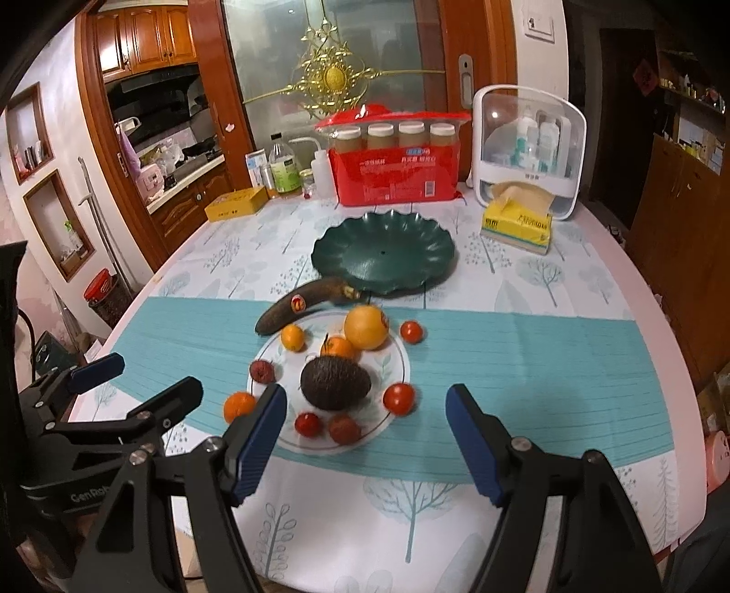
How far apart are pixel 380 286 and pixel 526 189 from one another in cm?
32.8

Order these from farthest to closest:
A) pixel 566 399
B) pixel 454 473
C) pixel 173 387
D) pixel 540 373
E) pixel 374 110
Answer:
pixel 374 110 → pixel 540 373 → pixel 566 399 → pixel 454 473 → pixel 173 387

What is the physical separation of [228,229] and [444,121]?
594 millimetres

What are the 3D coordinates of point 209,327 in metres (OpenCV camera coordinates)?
(-0.261, 0.022, 0.411)

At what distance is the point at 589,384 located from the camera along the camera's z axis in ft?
0.853

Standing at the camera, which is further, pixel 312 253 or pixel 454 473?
pixel 312 253

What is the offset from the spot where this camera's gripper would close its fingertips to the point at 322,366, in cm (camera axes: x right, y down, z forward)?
(-4.5, 1.5, 14.3)

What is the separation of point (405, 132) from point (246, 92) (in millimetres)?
543

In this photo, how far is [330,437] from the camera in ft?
0.898

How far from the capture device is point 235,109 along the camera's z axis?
0.613 meters

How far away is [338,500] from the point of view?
8.89 inches

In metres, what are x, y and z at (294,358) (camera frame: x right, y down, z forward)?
(-0.093, 0.058, 0.351)

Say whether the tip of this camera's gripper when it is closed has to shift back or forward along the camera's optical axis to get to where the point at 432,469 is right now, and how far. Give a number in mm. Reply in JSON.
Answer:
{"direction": "forward", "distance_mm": 108}

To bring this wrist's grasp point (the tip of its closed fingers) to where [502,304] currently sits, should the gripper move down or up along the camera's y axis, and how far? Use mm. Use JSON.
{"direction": "up", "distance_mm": 50}

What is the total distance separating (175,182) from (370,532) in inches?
72.96

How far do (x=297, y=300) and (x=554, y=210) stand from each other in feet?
1.947

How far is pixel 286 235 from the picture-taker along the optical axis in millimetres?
580

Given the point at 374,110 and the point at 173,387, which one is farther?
the point at 374,110

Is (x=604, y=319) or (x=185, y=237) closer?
(x=604, y=319)

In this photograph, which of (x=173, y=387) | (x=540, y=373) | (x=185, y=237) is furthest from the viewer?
(x=185, y=237)

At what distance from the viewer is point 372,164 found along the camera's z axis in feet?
1.756

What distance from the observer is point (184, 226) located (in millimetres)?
1371

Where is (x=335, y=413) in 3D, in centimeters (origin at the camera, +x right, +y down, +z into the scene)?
(-3.4, 11.0, 29.3)

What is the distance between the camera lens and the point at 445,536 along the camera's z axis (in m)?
0.188

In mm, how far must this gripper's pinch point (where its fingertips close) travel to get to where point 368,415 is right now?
174

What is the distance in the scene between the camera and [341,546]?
192 mm

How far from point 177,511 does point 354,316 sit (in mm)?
332
